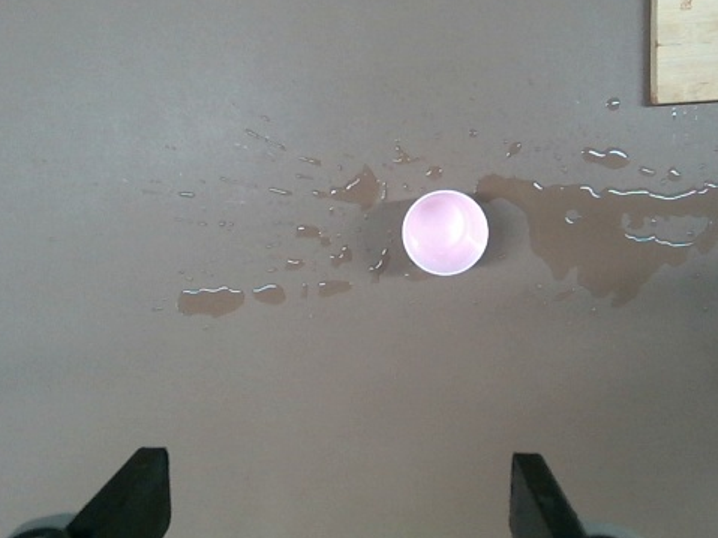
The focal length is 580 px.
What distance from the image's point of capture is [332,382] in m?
0.642

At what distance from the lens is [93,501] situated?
123 millimetres

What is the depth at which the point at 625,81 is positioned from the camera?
0.562m

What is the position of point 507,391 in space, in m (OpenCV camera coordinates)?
(0.163, 0.135, 0.632)

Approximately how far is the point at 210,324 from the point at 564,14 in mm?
481

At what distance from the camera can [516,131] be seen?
1.897 ft

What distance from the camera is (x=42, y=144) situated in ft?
1.994

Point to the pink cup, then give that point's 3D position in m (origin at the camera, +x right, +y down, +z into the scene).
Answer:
[444,234], at (0.084, -0.034, 0.571)

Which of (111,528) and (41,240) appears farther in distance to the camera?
(41,240)

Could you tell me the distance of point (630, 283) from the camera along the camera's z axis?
60.1 centimetres

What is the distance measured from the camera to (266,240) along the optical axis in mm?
615

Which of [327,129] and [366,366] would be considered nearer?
[327,129]

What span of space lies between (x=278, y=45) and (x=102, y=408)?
441mm

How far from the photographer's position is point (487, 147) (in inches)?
22.96

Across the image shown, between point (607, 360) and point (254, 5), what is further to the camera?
point (607, 360)

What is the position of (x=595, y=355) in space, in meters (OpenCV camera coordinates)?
(0.256, 0.094, 0.619)

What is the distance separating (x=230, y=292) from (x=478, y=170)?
11.49 inches

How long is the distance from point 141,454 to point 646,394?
0.606 metres
